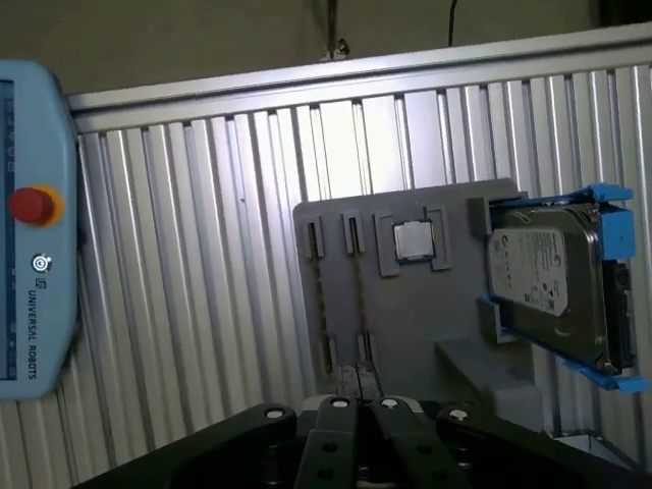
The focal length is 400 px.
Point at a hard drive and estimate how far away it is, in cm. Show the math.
Location: (555, 250)
Opposite edges: (560, 198), (560, 355)
Size in the image = 355 - 198 = 157 px
Real size ≈ 10.6 cm
Distance from the camera = focal length * real size / size in the image = 400 * 10.6 / 157 = 27.0 cm
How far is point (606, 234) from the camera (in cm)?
21.8
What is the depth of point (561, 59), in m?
0.368
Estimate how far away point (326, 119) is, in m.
0.370
